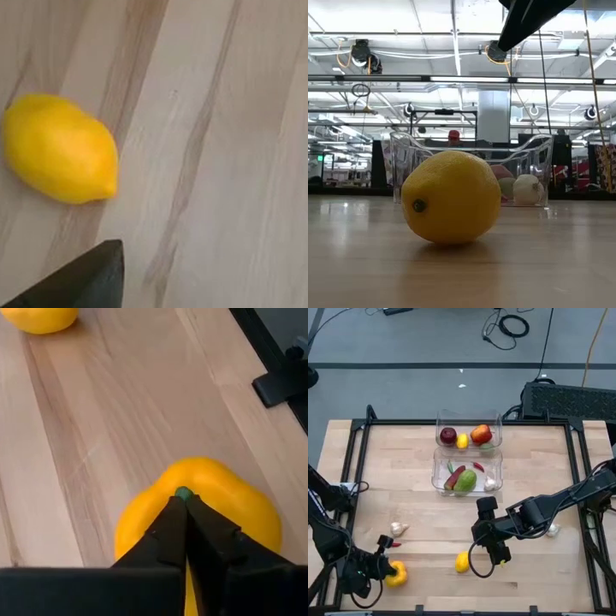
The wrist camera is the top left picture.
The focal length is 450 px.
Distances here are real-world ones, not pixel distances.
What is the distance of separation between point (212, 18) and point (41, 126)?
0.145 meters

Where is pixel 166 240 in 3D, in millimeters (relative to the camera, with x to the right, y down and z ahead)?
(8, 52, 264)

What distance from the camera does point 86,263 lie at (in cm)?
9.0

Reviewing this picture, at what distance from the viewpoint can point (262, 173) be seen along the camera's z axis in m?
0.280

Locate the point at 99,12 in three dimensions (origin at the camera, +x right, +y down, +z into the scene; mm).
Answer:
(-34, -90, 296)

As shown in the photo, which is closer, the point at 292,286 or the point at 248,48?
the point at 292,286

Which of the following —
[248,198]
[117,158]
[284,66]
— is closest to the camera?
[117,158]

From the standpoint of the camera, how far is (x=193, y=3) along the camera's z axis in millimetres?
304

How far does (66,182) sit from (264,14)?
182mm

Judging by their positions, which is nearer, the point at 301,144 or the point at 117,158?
the point at 117,158

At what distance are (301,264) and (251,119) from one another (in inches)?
3.87

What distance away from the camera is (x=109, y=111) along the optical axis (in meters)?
0.280

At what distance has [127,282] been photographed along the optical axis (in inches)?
10.08

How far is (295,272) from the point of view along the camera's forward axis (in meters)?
0.266

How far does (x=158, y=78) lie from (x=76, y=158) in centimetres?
9.0

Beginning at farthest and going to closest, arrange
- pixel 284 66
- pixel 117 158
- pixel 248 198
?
pixel 284 66 > pixel 248 198 > pixel 117 158

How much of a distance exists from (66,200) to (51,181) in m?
0.016

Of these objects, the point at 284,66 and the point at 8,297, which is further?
the point at 284,66

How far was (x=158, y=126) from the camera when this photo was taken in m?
0.281

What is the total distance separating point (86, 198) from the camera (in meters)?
0.240

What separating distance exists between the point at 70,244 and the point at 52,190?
41mm

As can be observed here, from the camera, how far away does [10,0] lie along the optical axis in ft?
0.957

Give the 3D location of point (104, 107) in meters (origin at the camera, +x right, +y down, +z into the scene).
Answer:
(-0.030, -0.028, 0.280)
